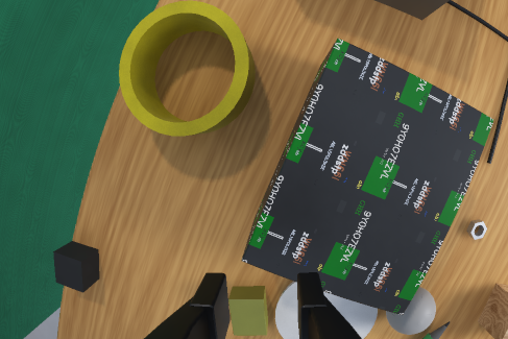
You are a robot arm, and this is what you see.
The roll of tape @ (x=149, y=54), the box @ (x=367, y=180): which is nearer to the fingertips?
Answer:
the box
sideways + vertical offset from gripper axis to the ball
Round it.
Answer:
4 inches right; 3 inches down
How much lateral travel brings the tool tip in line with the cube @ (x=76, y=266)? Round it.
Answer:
7 inches left
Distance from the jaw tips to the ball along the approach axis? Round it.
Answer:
4 inches
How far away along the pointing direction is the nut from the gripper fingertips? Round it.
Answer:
5 inches
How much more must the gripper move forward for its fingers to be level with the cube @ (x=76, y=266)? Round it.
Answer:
4 inches
